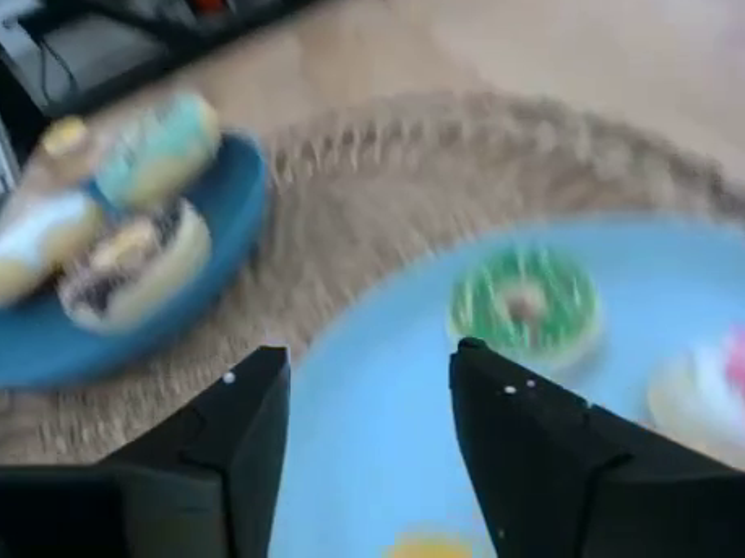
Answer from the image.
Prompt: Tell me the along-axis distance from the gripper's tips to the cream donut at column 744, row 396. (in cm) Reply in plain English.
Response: To be level with the cream donut at column 744, row 396, the gripper must still advance 0.8 centimeters.

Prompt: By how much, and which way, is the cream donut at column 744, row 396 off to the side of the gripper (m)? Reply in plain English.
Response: For the fingers to line up with the cream donut at column 744, row 396, the hand should shift 0.088 meters to the right.

